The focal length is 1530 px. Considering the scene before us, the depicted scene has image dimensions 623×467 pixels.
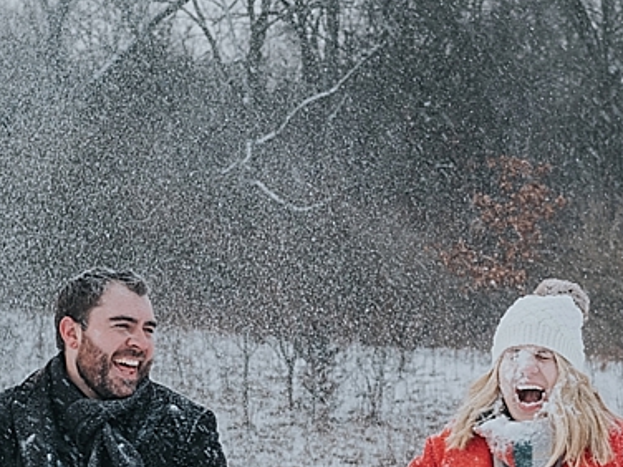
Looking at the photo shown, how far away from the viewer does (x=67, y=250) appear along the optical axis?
63.7 feet

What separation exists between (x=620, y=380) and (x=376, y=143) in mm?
6024

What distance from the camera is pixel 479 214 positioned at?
20891mm

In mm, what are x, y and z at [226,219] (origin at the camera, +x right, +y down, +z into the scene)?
(-1101, -179, 20078)

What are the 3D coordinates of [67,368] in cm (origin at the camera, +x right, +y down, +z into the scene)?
(-48, 26, 303)

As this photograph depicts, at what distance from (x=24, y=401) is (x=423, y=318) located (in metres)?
16.6

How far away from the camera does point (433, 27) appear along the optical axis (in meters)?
23.3

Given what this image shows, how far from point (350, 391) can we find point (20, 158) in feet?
17.2

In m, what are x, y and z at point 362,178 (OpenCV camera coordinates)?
(0.70, -0.77, 21.26)

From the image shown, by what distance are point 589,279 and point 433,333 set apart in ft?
7.97

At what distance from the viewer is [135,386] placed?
2999mm

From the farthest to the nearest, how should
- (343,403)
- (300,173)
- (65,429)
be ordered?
(300,173), (343,403), (65,429)

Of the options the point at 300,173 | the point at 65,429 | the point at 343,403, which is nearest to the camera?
the point at 65,429

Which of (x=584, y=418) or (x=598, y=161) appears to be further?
(x=598, y=161)

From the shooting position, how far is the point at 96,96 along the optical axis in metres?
20.8

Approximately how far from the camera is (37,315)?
1841 centimetres

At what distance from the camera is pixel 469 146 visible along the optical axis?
2207 centimetres

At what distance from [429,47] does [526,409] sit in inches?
788

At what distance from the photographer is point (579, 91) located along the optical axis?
2414cm

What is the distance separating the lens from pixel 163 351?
18.5 metres

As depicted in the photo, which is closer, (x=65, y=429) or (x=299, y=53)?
(x=65, y=429)

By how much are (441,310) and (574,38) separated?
24.4 ft

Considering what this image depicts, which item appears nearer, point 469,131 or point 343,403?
point 343,403
